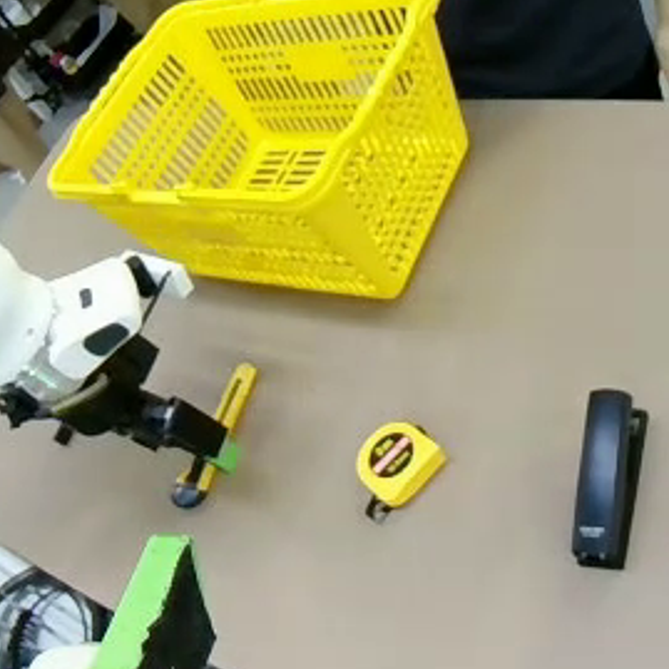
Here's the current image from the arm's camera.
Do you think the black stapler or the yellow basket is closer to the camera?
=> The black stapler
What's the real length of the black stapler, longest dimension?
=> 120 millimetres
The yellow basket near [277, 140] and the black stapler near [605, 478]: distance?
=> 589 millimetres
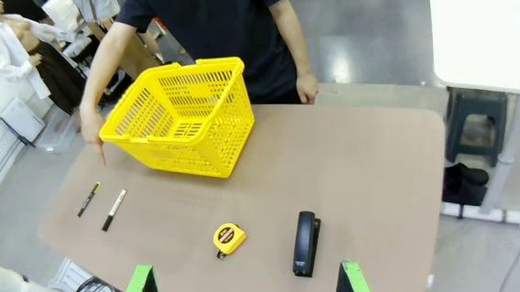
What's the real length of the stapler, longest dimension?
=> 120 millimetres
